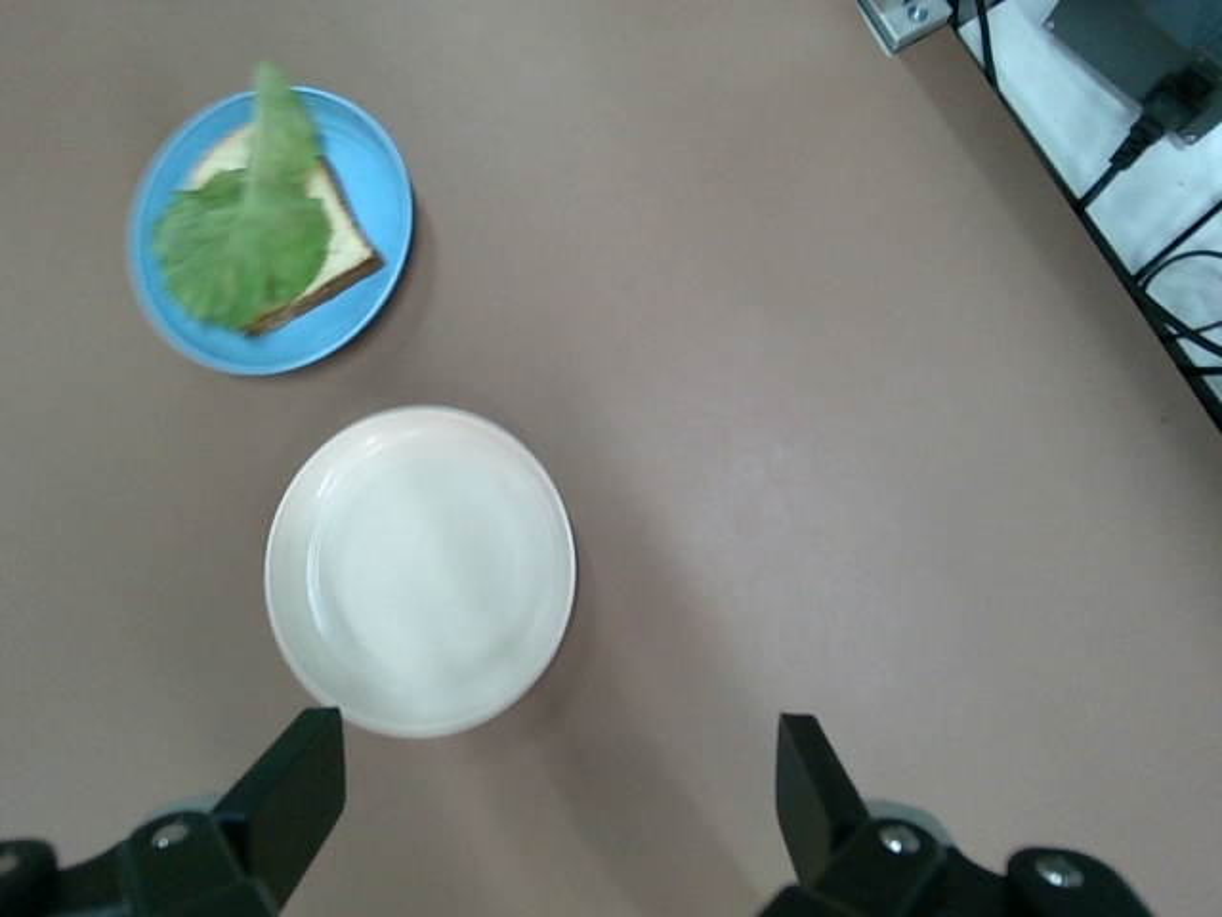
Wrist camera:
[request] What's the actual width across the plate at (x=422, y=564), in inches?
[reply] 7.7in.
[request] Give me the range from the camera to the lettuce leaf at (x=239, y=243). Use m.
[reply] 0.475m.
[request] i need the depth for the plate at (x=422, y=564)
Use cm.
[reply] 47.0cm.
